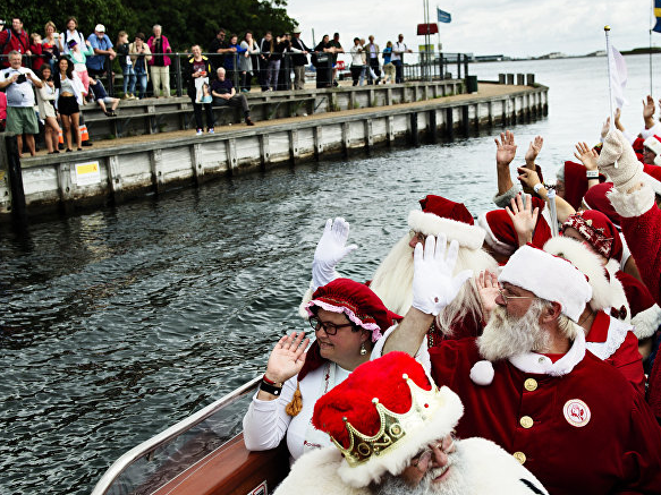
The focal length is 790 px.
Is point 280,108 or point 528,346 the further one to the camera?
point 280,108

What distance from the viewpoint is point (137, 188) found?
56.2 feet

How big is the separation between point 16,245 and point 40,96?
3.10 meters

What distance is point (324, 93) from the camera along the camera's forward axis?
25.3 m

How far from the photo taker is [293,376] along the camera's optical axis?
9.71 ft

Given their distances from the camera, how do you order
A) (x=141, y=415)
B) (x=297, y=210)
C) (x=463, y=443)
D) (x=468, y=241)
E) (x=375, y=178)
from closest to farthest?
(x=463, y=443) < (x=468, y=241) < (x=141, y=415) < (x=297, y=210) < (x=375, y=178)

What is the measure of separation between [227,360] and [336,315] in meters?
5.44

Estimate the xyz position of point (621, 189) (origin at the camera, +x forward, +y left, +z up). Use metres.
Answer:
(3.52, -1.31, 0.26)

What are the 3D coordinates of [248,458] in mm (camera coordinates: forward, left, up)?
(2934, 302, -782)

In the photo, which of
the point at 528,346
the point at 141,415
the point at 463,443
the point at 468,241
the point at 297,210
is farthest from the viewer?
the point at 297,210

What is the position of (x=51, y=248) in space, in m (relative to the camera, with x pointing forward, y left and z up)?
(13.05, 4.50, -0.02)

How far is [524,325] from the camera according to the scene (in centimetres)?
268

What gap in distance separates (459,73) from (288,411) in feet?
119

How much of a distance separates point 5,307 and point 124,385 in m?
3.33

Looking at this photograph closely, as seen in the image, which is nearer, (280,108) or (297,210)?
(297,210)

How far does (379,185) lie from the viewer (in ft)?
64.5

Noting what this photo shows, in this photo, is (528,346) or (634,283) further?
(634,283)

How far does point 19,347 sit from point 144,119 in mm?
10973

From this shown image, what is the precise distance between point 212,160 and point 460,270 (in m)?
16.2

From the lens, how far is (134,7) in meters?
44.0

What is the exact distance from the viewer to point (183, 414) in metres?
6.87

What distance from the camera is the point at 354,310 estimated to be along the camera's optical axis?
291 centimetres

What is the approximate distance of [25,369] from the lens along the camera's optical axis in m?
7.95
